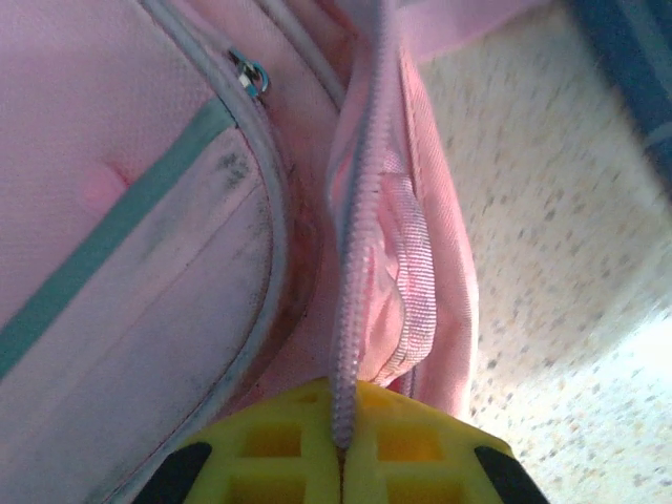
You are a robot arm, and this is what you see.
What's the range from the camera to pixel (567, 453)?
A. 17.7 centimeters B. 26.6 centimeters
A

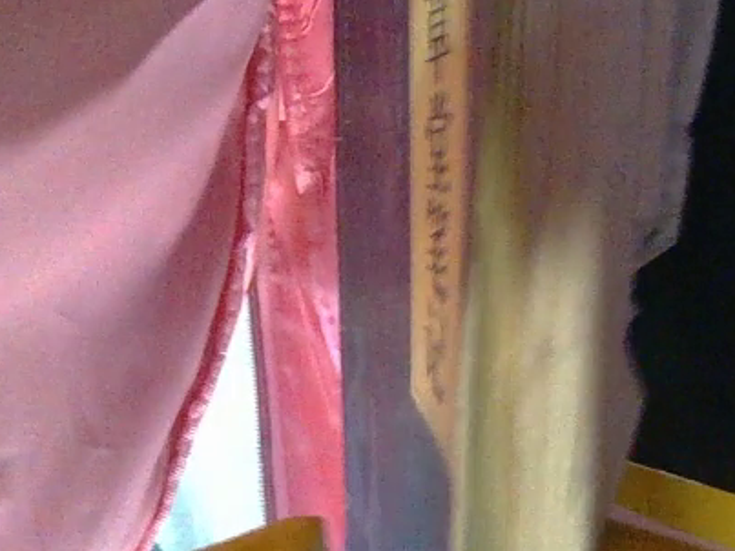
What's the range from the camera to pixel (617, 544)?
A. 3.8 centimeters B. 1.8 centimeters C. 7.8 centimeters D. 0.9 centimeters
C

